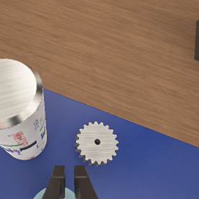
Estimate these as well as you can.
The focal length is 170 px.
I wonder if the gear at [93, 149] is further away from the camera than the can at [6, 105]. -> Yep
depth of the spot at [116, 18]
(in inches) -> 53.8 in
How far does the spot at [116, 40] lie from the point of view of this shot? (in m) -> 1.256 m
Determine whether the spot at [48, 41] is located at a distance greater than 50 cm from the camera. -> Yep
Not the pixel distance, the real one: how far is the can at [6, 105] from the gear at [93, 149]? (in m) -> 0.138 m
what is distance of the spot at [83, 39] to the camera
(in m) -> 1.188 m
